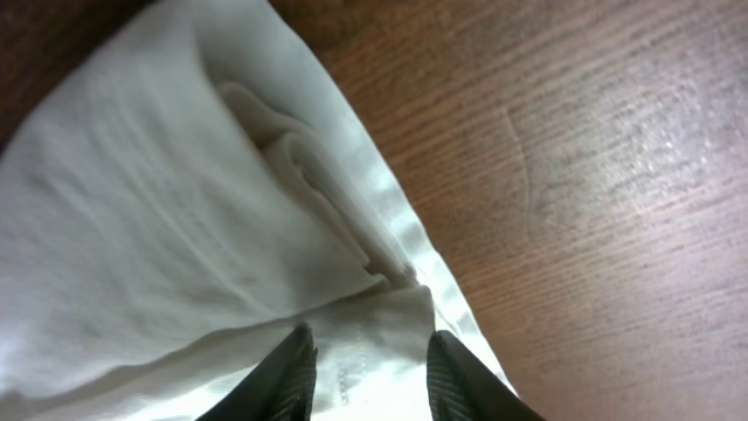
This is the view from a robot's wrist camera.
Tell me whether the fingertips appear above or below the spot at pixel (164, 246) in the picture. Below
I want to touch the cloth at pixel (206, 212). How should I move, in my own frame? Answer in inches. Left: 1.2 in, up: 1.6 in and back: 0.3 in
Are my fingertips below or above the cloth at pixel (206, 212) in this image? Below
